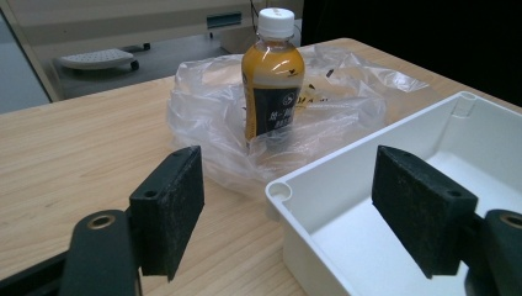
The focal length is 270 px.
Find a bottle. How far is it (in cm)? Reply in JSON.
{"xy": [271, 80], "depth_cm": 22.9}
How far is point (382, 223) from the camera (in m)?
0.26
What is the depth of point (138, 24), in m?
1.26
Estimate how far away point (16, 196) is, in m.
0.27
